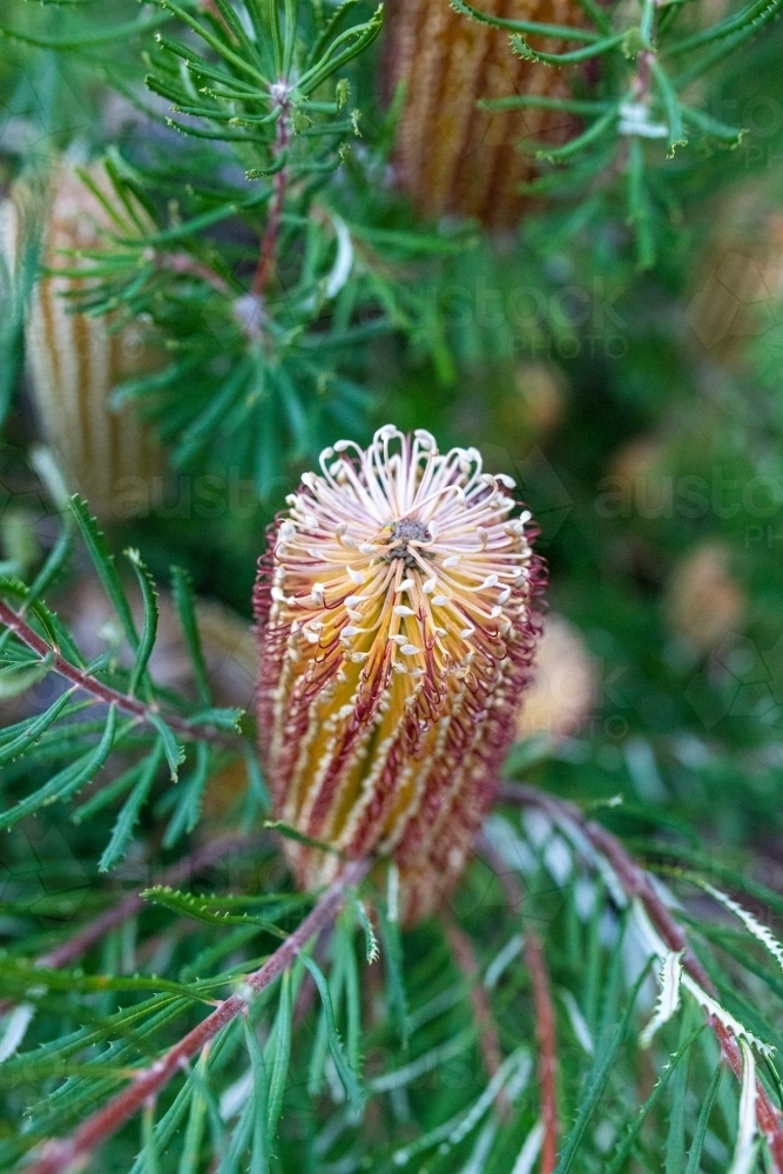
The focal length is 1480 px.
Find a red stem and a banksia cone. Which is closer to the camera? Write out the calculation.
Red stem: pixel (274, 207), depth: about 40.4 cm
Banksia cone: pixel (392, 655), depth: about 34.8 cm
Compare the depths: 34.8 < 40.4
Closer: banksia cone
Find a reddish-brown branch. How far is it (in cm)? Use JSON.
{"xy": [540, 1010], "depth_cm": 40.9}
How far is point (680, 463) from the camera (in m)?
0.57
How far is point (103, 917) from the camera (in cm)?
41.6
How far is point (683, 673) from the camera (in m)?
0.57
